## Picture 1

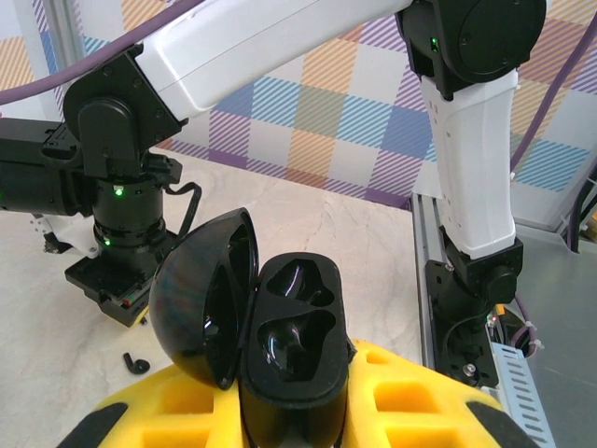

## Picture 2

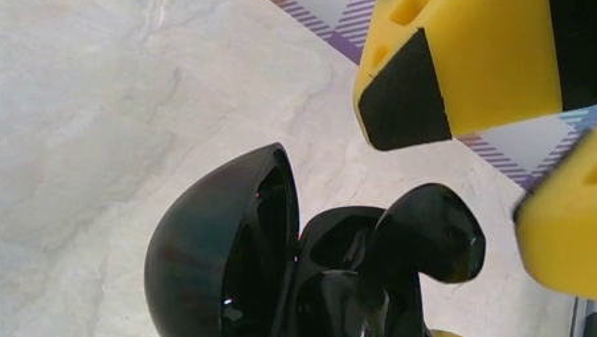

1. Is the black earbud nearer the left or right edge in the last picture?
right
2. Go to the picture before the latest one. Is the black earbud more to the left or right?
left
